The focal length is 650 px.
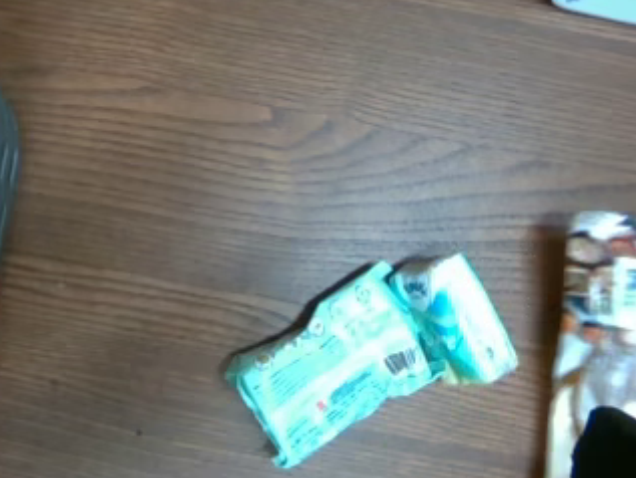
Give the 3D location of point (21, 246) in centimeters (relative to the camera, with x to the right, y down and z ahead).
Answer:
(-18.8, 0.5, 39.8)

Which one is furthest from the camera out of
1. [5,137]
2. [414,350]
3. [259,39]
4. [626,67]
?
[626,67]

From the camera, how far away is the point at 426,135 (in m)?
0.434

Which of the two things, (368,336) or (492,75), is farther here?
(492,75)

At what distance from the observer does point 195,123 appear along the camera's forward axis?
0.415 m

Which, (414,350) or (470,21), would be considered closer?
(414,350)

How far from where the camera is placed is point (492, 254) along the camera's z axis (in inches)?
17.16

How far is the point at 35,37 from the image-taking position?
1.326 feet

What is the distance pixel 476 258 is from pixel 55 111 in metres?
0.289

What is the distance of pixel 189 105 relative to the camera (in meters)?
0.415

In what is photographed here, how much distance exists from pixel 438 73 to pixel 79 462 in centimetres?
33.9

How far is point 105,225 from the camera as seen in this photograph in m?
0.405

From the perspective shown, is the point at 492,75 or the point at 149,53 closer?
the point at 149,53

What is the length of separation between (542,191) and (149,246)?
25.9 cm

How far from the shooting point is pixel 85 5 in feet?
1.343

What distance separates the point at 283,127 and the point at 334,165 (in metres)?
0.041

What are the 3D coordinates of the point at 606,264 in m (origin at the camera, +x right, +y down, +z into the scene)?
(0.180, 0.015, 0.426)

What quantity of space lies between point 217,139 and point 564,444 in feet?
0.949

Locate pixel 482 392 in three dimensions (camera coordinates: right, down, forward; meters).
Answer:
(0.104, 0.097, 0.432)

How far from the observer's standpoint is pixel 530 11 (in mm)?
446

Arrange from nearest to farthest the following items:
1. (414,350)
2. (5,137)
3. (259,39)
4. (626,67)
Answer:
1. (5,137)
2. (414,350)
3. (259,39)
4. (626,67)

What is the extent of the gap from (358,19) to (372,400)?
0.245 metres

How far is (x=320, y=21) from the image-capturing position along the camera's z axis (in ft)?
1.405
